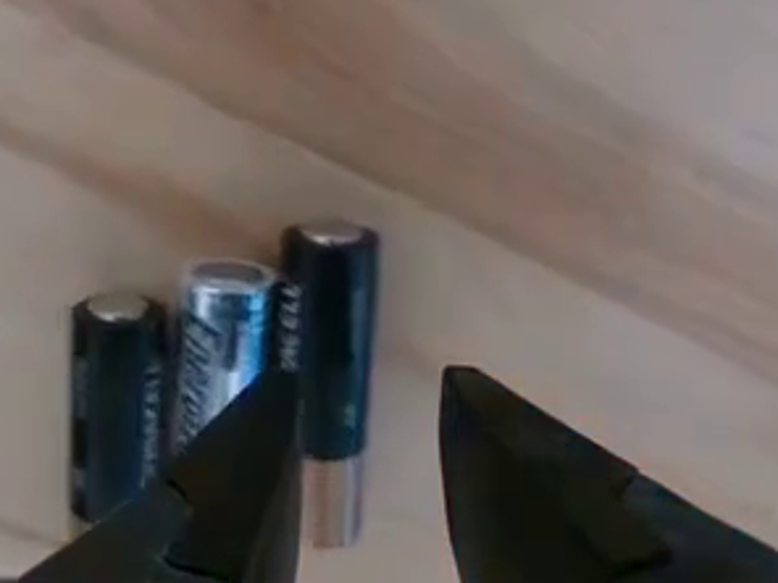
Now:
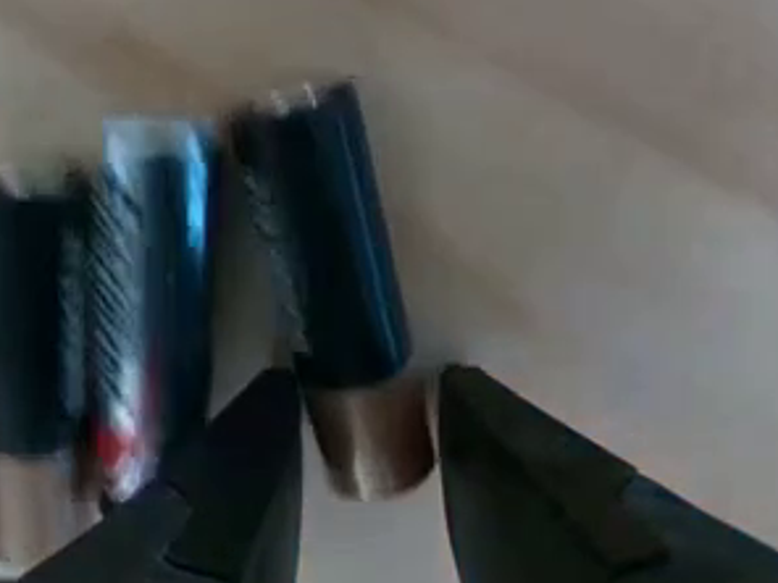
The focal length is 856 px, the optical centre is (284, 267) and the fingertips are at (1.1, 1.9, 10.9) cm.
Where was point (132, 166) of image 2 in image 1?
[210, 300]
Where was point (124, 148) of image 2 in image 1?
[204, 285]
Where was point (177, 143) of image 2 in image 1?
[244, 280]
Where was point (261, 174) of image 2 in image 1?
[299, 288]
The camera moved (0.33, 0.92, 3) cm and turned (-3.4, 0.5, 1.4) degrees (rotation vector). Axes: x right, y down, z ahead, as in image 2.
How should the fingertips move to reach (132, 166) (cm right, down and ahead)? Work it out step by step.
In image 1: (210, 300)
Lens distortion: small
With the camera's turn undone = (210, 300) rotated by (3.4, -0.5, -1.4) degrees = (203, 251)
Parallax in y = 251 - 166 = 85 px
Pixels from centre = 251 - 267 = -16 px
Depth = (focal length * move down - pixels from centre * move ahead) / parallax = (856 * 0.92 - (-16) * 3) / 85 = (787.52 - (-48)) / 85 = 835.52 / 85 = 9.8 cm
Right of the camera = (x - centre x) * depth / focal length = (132 - 284) * 9.8 / 856 = -1.7 cm
Down from the camera = (y - centre y) * depth / focal length = (166 - 267) * 9.8 / 856 = -1.2 cm
From the fingertips = (right, down, depth) - fingertips = (-1.7, -1.2, 9.8) - (1.1, 1.9, 10.9) = (-2.8, -3.1, -1.1) cm
Between the fingers? no
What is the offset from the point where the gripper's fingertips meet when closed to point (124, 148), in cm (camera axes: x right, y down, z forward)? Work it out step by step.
In image 1: (204, 285)
Lens distortion: small
With the camera's turn undone = (204, 285) rotated by (3.4, -0.5, -1.4) degrees = (196, 236)
Parallax in y = 236 - 148 = 88 px
Pixels from centre = 236 - 267 = -31 px
Depth = (focal length * move down - pixels from centre * move ahead) / parallax = (856 * 0.92 - (-31) * 3) / 88 = (787.52 - (-93)) / 88 = 880.52 / 88 = 10.0 cm
Right of the camera = (x - centre x) * depth / focal length = (124 - 284) * 10.0 / 856 = -1.9 cm
Down from the camera = (y - centre y) * depth / focal length = (148 - 267) * 10.0 / 856 = -1.4 cm
From the fingertips = (right, down, depth) - fingertips = (-1.9, -1.4, 10.0) - (1.1, 1.9, 10.9) = (-3.0, -3.3, -0.9) cm
Between the fingers? no
